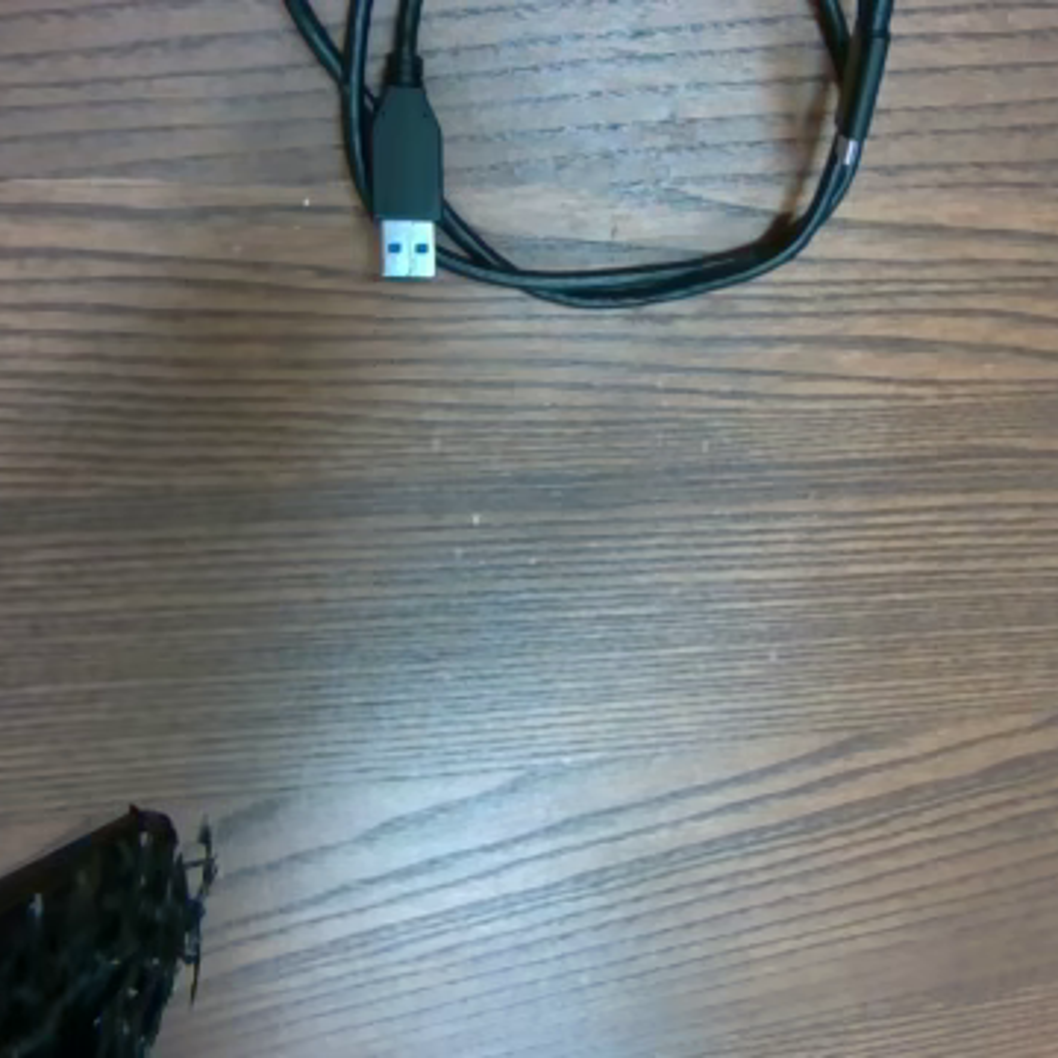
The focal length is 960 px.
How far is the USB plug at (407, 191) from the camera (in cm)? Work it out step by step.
Physical size ≈ 4.2 cm
Edges: (407, 83), (407, 277)
Size in pixels = 277 - 83 = 194 px
Depth = focal length · physical size / size in pixels = 960 · 4.2 / 194 = 20.8 cm
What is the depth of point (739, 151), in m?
0.241
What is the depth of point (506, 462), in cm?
25.5
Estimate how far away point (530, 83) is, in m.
0.226
